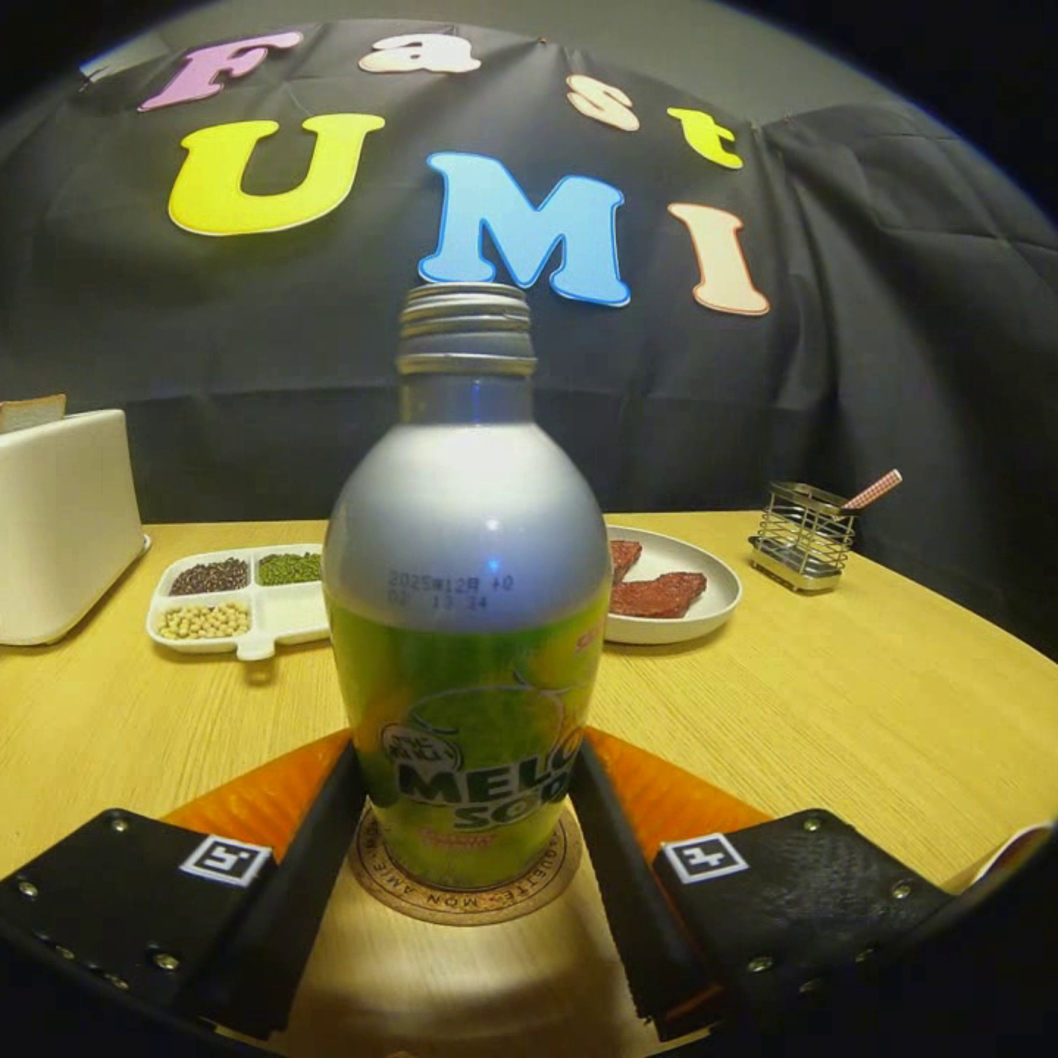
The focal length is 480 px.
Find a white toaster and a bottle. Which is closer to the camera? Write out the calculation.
White toaster: at (74, 523), depth ≈ 25.0 cm
Bottle: at (465, 534), depth ≈ 8.0 cm
Compare the depths: 8.0 < 25.0
Answer: bottle
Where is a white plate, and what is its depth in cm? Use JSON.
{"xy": [667, 556], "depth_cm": 41.5}
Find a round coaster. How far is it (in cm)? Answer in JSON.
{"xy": [517, 898], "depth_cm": 11.3}
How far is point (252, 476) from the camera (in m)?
0.55
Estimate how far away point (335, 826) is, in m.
0.10
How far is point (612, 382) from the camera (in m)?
0.66
